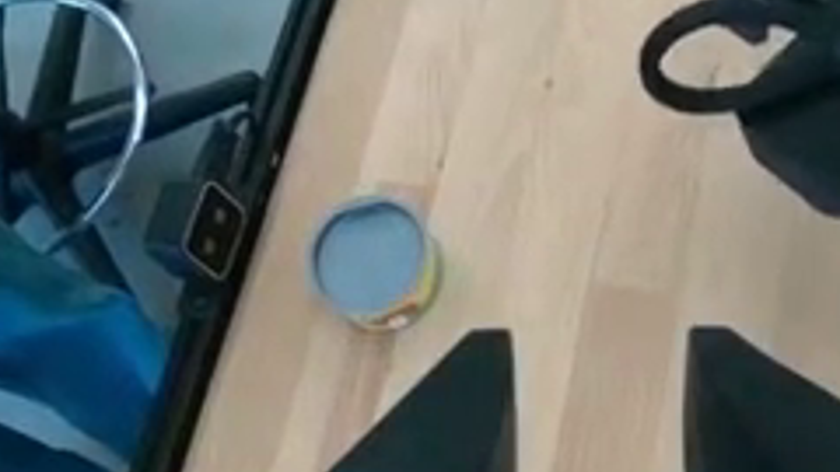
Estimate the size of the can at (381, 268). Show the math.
Actual size ≈ 7.2 cm
Opposite edges: (329, 216), (423, 310)
Size in the image = √((423 - 329)² + (310 - 216)²) = 133 px
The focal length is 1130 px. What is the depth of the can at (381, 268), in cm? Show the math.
Distance = focal length × actual size / size in the image = 1130 × 7.2 / 133 = 61.2 cm
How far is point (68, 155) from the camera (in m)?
1.580
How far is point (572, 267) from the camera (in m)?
0.584
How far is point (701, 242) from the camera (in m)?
0.574
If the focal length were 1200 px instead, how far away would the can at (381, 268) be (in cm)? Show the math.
Distance = focal length × actual size / size in the image = 1200 × 7.2 / 133 = 65.0 cm
